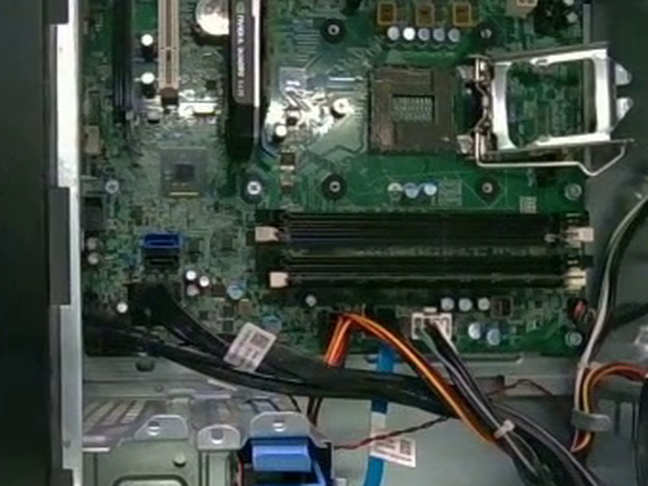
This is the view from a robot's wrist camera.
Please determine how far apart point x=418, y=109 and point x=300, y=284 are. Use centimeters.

about 10.4 cm

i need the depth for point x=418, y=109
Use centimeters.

about 38.1 cm

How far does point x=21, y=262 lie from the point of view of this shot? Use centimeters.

about 19.2 cm

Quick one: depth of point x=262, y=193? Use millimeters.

about 364 mm

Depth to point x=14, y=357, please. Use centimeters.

about 18.9 cm

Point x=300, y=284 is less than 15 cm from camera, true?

no

